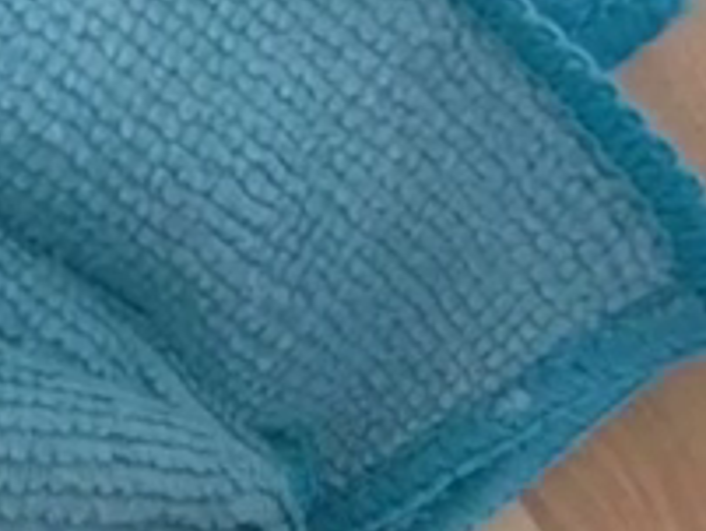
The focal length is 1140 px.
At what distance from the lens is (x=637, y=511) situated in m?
0.126

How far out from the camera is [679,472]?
12.5 cm

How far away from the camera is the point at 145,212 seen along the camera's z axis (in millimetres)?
113

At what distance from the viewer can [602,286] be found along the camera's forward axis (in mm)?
121

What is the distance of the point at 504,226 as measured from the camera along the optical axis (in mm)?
120

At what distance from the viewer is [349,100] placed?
0.381ft

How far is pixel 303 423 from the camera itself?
11.8 cm

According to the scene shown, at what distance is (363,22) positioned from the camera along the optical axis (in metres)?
0.116

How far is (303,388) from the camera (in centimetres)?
11.8
